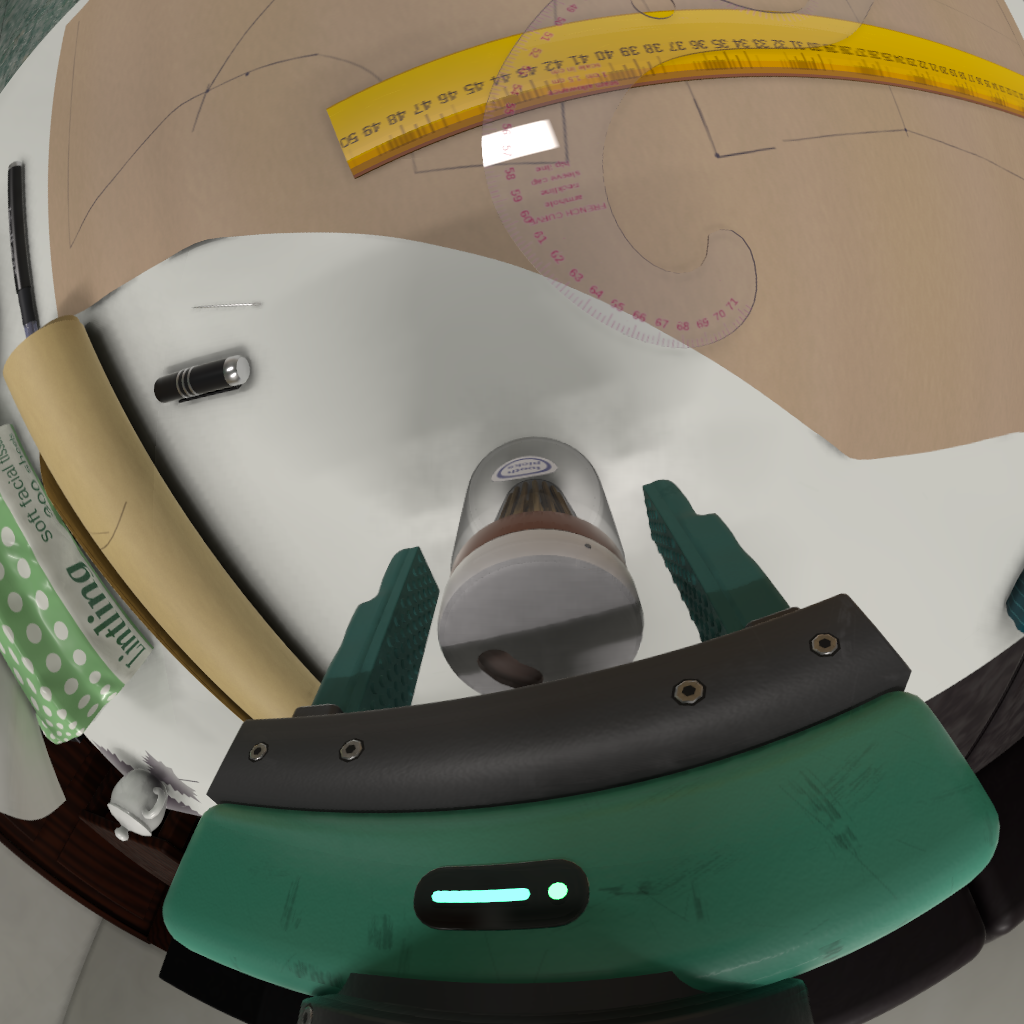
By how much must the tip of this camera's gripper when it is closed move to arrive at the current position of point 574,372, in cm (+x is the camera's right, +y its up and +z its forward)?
(1.5, 6.1, 0.9)

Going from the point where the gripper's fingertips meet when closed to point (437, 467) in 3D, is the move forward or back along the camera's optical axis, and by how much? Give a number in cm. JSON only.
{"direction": "forward", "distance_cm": 2.7}

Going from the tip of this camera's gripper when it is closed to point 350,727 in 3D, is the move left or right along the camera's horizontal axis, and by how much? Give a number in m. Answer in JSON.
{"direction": "left", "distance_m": 0.034}

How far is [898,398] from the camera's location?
15.6 centimetres

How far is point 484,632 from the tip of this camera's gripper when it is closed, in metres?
0.053

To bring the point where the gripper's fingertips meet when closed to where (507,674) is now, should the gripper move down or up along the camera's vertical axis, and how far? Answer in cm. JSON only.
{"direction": "down", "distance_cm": 3.3}

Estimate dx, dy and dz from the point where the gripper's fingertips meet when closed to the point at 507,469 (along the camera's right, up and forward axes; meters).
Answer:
(-0.009, 0.023, -0.010)

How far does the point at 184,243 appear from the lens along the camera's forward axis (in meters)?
0.133

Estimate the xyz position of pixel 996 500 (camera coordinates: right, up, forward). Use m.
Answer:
(0.312, 0.007, 0.175)

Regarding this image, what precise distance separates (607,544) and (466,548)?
3.5 centimetres

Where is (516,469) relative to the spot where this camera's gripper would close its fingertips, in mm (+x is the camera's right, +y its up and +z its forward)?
(-7, 23, -12)

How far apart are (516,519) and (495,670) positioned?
40 millimetres

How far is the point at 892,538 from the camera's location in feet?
0.616

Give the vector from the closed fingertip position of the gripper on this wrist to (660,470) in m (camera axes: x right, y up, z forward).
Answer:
(0.052, 0.026, 0.025)

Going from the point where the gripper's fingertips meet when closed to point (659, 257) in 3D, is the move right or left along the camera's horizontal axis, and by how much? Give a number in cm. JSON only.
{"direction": "right", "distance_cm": 4.5}

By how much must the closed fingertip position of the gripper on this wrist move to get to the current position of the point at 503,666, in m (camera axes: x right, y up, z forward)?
(-0.010, -0.030, -0.038)

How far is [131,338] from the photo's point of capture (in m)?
0.152

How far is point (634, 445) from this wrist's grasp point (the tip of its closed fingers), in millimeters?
57

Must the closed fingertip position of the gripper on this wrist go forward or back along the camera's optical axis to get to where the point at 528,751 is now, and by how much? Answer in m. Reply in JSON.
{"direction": "back", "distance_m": 0.098}

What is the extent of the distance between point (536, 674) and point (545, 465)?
0.063 meters
